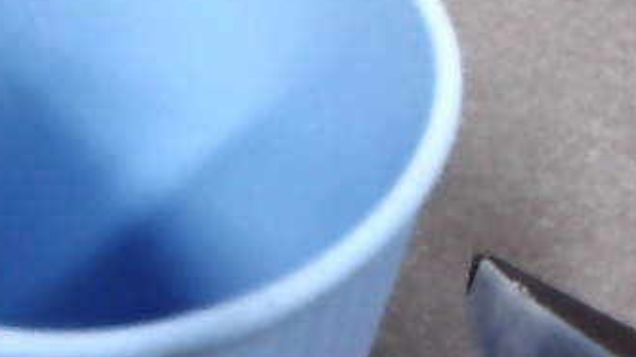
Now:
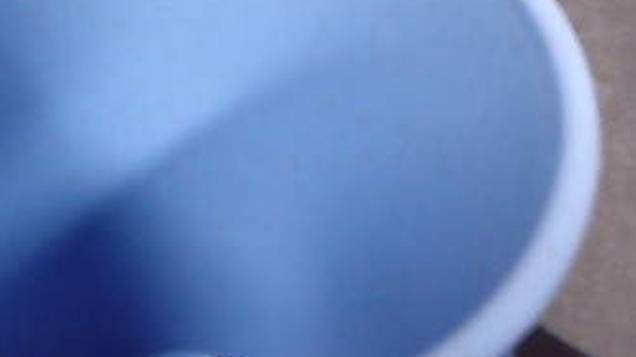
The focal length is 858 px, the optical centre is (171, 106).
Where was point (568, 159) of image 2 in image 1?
moved
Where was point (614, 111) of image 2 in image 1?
out of view
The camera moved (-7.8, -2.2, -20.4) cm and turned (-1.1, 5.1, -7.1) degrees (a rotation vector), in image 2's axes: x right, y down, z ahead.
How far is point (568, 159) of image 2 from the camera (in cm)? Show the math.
Same point in image 1: it moved, so can't triangulate
Estimated depth: about 7.0 cm
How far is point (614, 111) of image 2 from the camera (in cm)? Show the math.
Same point in image 1: out of view, so can't triangulate
Estimated depth: about 47.5 cm
